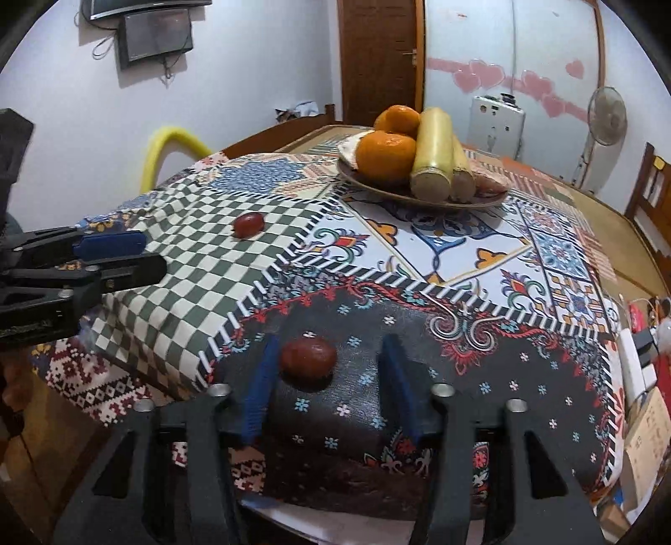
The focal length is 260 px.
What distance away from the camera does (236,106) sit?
52.26 inches

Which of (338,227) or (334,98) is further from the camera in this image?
(334,98)

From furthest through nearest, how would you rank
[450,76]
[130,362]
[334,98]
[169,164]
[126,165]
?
1. [334,98]
2. [450,76]
3. [169,164]
4. [126,165]
5. [130,362]

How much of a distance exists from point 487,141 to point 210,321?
6.060 ft

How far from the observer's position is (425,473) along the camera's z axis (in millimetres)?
82

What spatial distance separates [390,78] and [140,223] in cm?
276.7

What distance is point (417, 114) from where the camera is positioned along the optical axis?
0.699 feet

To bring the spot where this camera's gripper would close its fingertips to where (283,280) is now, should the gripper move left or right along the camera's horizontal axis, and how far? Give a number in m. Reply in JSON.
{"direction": "left", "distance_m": 0.030}

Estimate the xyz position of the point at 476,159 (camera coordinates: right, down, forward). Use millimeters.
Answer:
(635, -504, 891)

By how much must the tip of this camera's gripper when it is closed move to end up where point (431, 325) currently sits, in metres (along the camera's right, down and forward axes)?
(0.057, -0.010, 0.006)

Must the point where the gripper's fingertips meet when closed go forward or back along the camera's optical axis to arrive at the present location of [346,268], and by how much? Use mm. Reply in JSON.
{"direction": "forward", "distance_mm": 46}

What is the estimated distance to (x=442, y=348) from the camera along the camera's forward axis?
12.4 centimetres

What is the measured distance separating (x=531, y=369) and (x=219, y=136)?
1.695 meters

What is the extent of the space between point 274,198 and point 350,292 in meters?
0.159

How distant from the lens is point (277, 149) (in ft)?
3.120

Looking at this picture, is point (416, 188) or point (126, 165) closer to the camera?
point (416, 188)

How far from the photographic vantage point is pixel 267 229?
0.715 feet

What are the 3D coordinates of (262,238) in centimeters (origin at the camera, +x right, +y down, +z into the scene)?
(-5.4, -3.2, 20.7)

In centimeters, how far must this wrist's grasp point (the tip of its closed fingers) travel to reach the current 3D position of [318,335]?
1.1

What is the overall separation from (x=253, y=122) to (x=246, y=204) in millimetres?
1679

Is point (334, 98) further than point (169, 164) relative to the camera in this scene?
Yes

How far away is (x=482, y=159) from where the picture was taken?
0.909 metres

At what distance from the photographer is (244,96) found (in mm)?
1345

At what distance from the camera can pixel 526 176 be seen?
0.805 meters

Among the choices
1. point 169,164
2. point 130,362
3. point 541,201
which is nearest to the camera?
point 130,362

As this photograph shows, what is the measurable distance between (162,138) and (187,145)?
7.00 inches

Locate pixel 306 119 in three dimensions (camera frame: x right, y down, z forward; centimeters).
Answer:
(-10.0, -75.6, 106.7)
